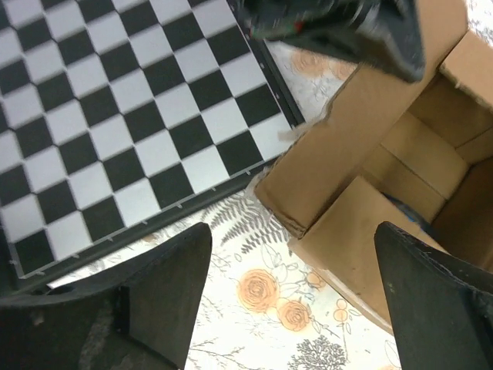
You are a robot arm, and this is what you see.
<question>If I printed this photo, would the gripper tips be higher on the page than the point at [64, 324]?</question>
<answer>Yes.</answer>
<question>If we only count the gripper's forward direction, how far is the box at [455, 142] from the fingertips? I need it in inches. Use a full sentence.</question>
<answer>Only counting the approach direction, the box at [455, 142] is forward of the fingertip plane by 5.6 inches.</answer>
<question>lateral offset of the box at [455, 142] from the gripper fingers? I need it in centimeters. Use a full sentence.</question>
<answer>I need to move sideways to line up with the box at [455, 142], and the move is 14.5 centimeters to the right.</answer>
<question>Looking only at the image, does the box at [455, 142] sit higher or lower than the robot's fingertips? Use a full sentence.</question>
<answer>The box at [455, 142] is higher in the image.</answer>
